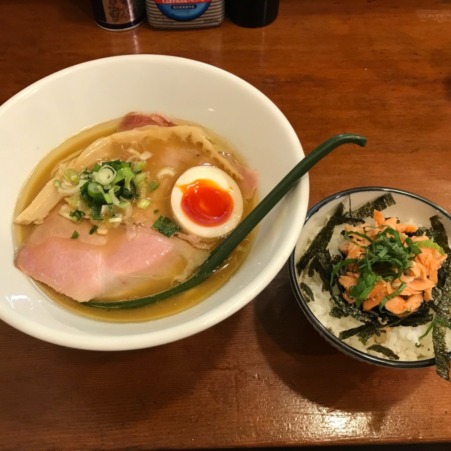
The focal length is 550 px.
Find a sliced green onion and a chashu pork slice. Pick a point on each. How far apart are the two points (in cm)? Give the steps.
Sliced green onion: at (166, 226), depth ≈ 37.0 cm
Chashu pork slice: at (102, 257), depth ≈ 35.3 cm
Offset in the image plane ≈ 4.4 cm
Depth offset = 37.0 − 35.3 = 1.7 cm
Total distance = √(offset in the image plane² + depth offset²) = √(4.4² + 1.7²) = 4.7 cm
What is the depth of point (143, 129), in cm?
40.0
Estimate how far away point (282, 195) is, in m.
0.321
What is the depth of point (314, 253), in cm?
36.9
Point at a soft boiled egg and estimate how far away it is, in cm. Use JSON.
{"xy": [207, 202], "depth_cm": 37.8}
